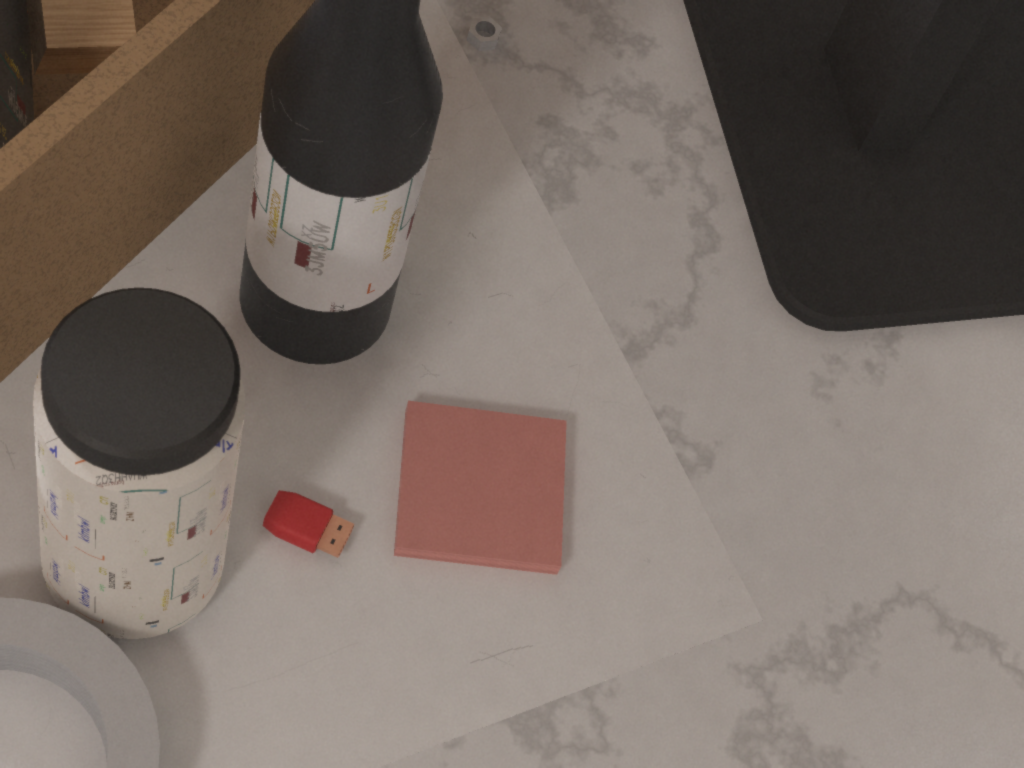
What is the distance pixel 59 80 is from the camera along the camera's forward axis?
831 millimetres

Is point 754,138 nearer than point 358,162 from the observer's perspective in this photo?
No

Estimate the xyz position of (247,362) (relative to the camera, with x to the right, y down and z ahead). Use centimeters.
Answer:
(-10.2, -0.8, 78.7)

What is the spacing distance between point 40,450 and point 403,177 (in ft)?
0.509

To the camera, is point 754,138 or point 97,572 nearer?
point 97,572

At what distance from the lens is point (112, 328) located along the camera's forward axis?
0.621 metres

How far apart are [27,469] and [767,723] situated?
287 millimetres

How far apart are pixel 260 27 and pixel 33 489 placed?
19.1 centimetres

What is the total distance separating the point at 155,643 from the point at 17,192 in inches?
6.58

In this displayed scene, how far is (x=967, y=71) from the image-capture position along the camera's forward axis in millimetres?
912

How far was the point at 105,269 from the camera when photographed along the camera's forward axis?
782 mm

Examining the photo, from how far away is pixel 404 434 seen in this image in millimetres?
779

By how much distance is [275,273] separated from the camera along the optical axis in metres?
0.747

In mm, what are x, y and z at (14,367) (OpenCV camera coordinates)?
(-186, -6, 766)

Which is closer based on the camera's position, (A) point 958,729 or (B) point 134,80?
(B) point 134,80

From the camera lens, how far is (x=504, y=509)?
0.767 meters

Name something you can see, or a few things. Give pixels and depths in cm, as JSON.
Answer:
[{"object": "jar", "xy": [136, 459], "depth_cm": 60.4}, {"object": "tile", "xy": [481, 488], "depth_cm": 76.9}]

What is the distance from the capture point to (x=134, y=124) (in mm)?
721
